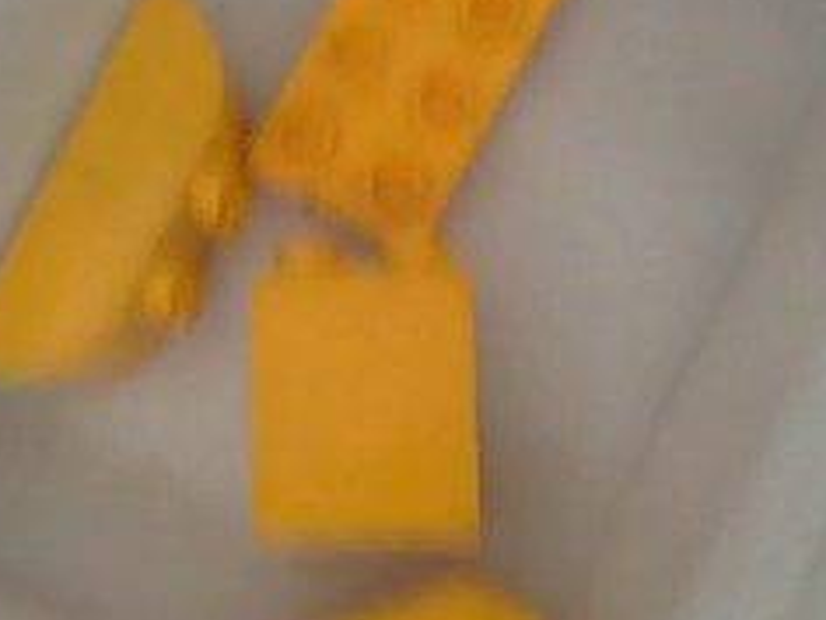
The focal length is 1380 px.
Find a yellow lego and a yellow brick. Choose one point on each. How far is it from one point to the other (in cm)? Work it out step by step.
Yellow lego: at (379, 120), depth ≈ 21.7 cm
Yellow brick: at (362, 348), depth ≈ 19.0 cm
Gap in the image plane ≈ 3.5 cm
Depth gap = 21.7 − 19.0 = 2.7 cm
Distance = √(gap in the image plane² + depth gap²) = √(3.5² + 2.7²) = 4.4 cm
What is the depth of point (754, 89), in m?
0.224
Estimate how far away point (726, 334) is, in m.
0.191
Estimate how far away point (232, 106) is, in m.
0.207
